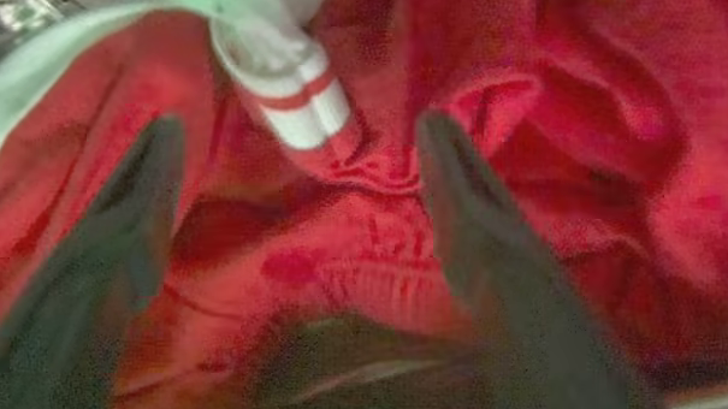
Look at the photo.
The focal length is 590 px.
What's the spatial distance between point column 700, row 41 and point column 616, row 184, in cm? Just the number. 3.6
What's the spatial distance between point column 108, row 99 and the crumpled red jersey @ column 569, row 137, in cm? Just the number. 10.7
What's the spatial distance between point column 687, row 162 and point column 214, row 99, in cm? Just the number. 10.3
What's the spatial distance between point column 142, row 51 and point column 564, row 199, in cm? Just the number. 10.3
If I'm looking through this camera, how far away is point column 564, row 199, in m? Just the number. 0.143
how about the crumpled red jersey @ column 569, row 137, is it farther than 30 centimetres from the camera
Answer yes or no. No
